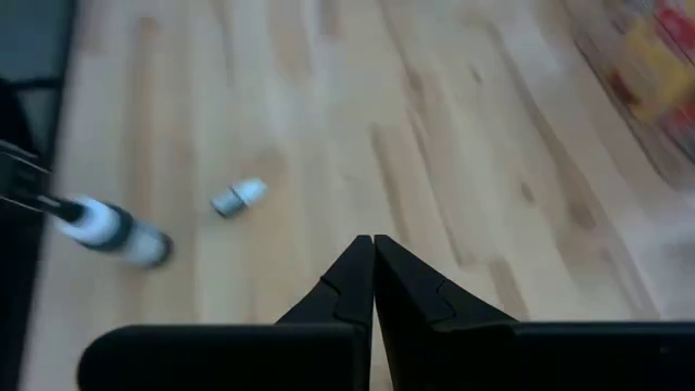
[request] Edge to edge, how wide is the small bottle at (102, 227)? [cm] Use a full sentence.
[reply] The width of the small bottle at (102, 227) is 3.1 centimetres.
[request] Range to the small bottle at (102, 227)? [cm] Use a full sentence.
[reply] The small bottle at (102, 227) sits 23.4 centimetres from the camera.
